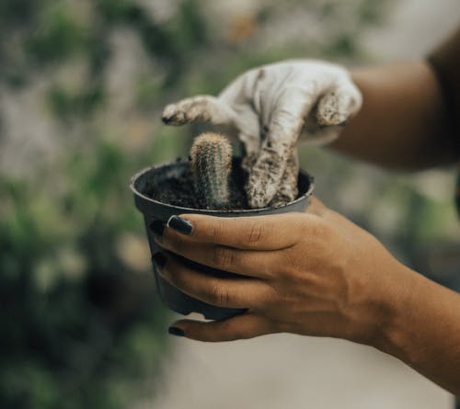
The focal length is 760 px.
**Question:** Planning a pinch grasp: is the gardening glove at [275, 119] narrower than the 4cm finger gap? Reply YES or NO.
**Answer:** NO

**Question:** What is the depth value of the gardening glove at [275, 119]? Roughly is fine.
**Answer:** around 51cm

